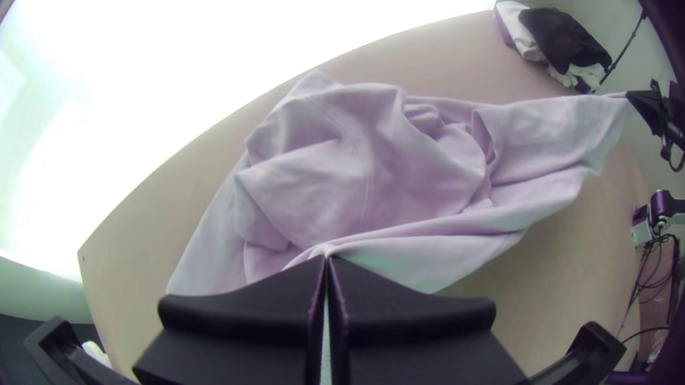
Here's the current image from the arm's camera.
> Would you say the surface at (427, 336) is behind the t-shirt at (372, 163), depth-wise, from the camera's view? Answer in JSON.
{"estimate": false}
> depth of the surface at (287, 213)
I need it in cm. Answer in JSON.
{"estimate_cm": 20.0}
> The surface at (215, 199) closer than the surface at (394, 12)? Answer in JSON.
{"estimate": true}
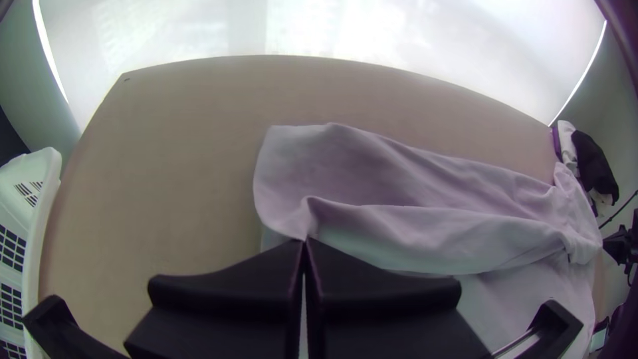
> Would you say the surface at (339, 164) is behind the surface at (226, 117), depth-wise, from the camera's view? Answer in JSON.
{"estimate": false}
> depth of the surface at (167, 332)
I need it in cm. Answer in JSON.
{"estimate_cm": 3.2}
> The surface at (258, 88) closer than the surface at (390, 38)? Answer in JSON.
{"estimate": true}
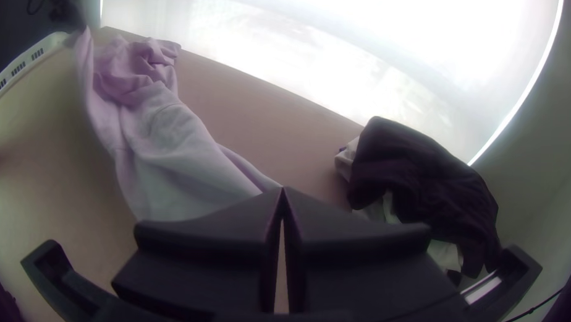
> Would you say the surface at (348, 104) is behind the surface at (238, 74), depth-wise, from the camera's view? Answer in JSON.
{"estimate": true}
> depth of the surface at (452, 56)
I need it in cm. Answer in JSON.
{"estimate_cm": 40.2}
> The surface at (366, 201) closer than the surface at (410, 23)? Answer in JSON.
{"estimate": true}
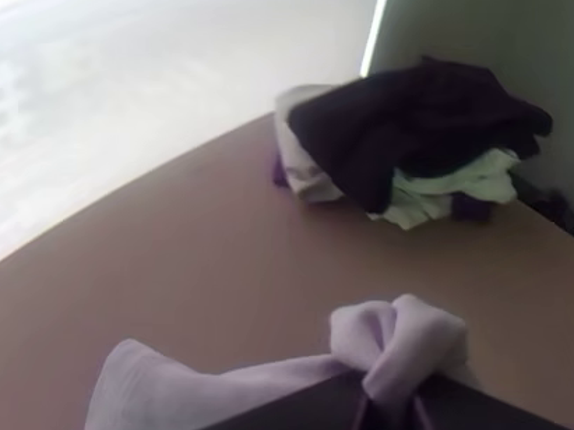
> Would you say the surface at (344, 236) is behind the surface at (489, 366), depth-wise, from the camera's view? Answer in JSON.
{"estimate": true}
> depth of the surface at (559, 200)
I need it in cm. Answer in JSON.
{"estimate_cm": 176.1}
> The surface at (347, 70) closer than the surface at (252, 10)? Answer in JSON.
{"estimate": false}
